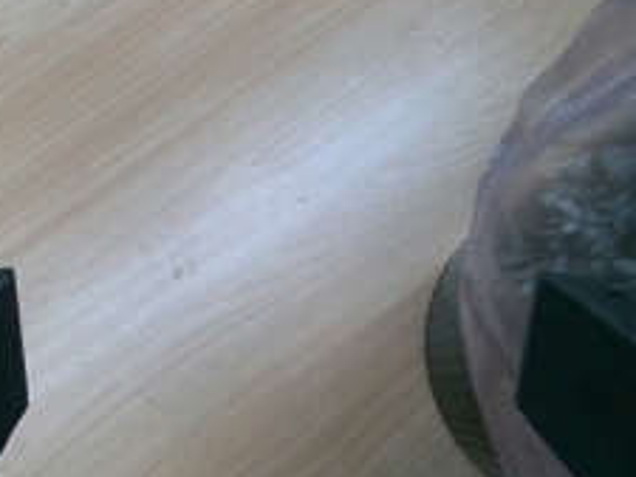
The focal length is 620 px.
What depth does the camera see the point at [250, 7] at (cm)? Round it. 42 centimeters
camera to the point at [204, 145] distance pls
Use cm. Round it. 39 centimeters
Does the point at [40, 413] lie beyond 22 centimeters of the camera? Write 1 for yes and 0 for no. 1
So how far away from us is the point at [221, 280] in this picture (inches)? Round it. 15 inches
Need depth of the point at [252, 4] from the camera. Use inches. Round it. 17 inches
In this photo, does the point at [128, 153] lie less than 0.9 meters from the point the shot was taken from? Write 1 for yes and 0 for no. 1
